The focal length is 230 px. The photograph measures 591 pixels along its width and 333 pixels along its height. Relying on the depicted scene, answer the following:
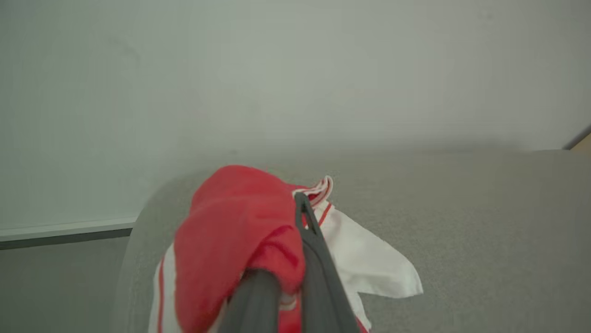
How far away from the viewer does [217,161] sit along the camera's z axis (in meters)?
0.427

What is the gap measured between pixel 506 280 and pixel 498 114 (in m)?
0.363

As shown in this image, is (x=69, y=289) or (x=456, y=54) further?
(x=69, y=289)

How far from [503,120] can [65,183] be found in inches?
33.72

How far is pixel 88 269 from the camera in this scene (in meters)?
0.502

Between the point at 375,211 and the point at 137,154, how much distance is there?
38.9cm

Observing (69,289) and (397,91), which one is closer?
(397,91)

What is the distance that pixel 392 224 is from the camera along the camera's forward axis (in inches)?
10.19

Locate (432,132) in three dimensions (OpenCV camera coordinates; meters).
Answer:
(0.278, -0.104, 0.444)

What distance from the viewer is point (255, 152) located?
16.71 inches

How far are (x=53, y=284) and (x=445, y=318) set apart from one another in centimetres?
71.9

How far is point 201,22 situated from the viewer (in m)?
0.258

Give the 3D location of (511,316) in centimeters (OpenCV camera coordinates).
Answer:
(21.3, 12.9, 20.7)

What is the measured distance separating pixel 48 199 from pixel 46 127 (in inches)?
7.60

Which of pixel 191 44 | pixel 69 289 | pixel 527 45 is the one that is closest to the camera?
pixel 191 44

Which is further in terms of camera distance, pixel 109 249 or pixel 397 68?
pixel 109 249

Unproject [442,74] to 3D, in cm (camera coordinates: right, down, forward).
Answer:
(23.8, -17.4, 35.1)

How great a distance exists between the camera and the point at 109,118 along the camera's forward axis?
0.325 m

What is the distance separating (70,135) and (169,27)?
23.6 centimetres

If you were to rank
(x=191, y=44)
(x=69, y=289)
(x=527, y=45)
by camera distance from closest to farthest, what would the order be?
(x=191, y=44) < (x=527, y=45) < (x=69, y=289)

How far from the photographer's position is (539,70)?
0.363 metres

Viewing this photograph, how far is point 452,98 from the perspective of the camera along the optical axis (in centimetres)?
38.7

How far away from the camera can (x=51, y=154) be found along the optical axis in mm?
352
